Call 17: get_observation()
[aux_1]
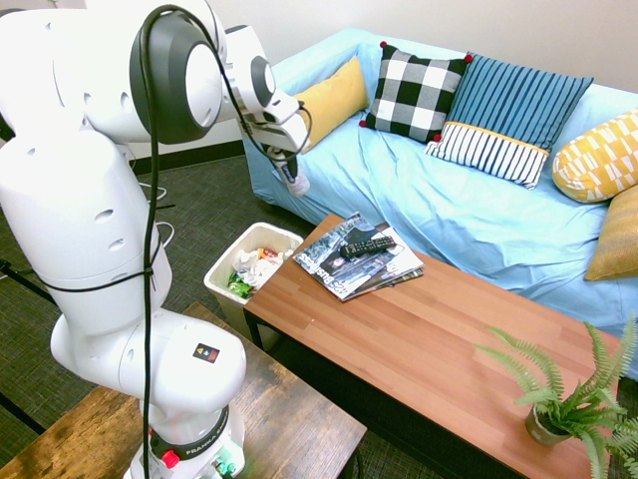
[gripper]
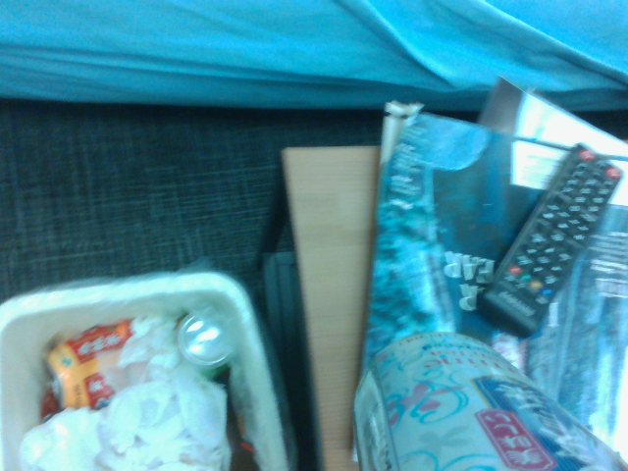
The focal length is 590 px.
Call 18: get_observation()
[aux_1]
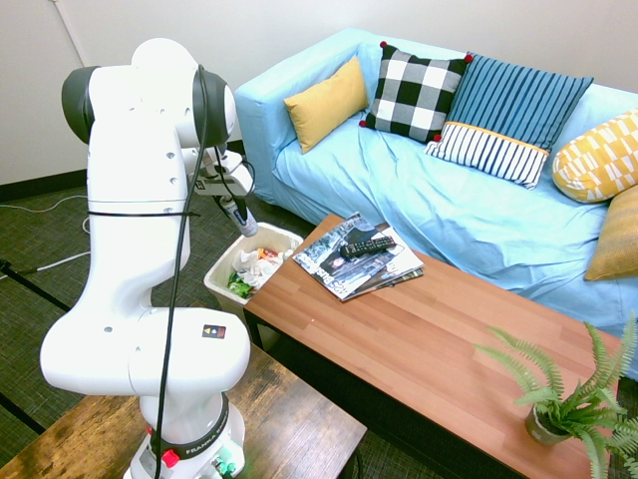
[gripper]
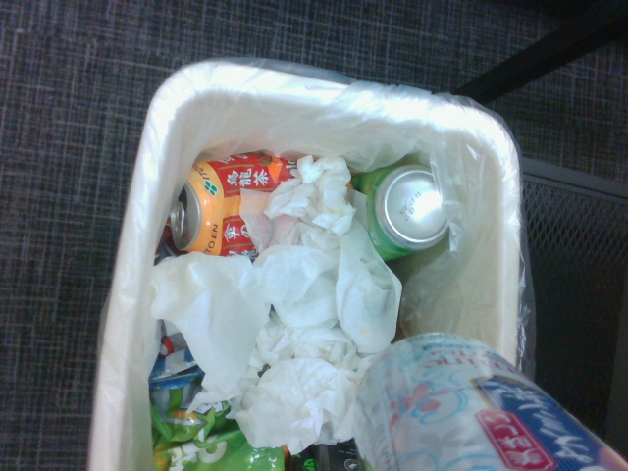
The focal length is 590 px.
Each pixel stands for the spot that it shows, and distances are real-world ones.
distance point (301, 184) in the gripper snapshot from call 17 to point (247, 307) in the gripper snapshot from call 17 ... 13.4cm
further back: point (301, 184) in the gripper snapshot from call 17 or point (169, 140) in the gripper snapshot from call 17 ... point (169, 140) in the gripper snapshot from call 17
